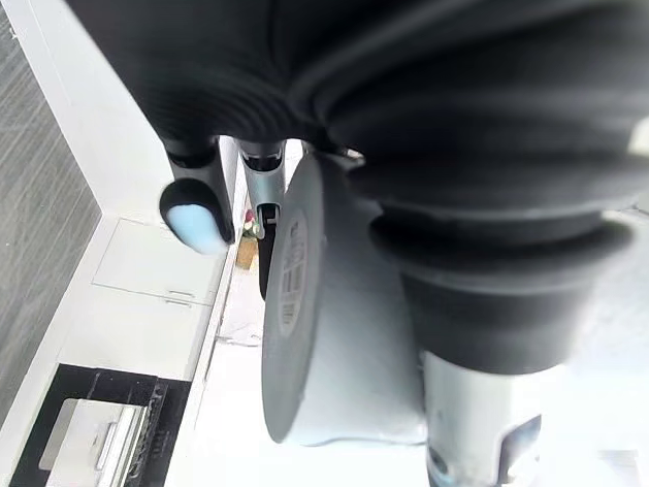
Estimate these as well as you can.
[INFO] measured depth of the point at (12, 156) (millimeters): 1087
[INFO] measured depth of the point at (391, 267) (millimeters): 73
[INFO] measured depth of the point at (283, 362) (millimeters): 89
[INFO] measured depth of the point at (359, 333) (millimeters): 74
